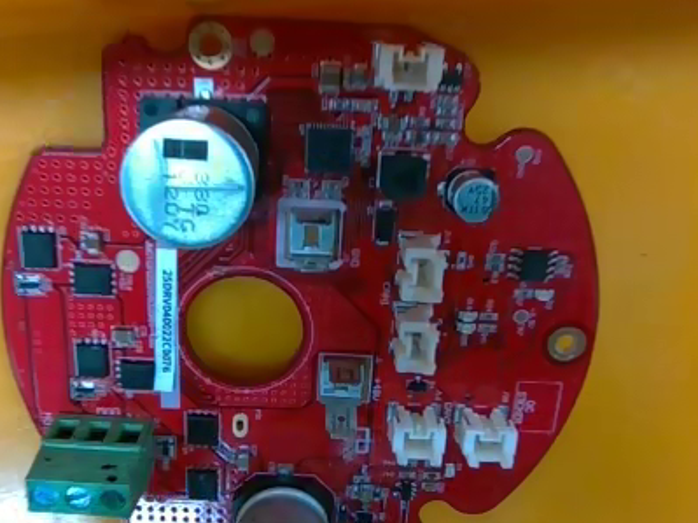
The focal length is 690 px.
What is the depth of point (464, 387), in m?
0.113
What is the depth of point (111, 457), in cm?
10.4
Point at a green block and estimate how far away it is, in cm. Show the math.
Location: (88, 462)
Edges: (33, 461), (150, 471)
Size in the image = sqrt((150 - 33)^2 + (471 - 461)^2) = 117 px
Physical size: about 1.8 cm
Depth = focal length * physical size / size in the image = 690 * 1.8 / 117 = 10.6 cm
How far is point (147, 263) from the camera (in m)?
0.104
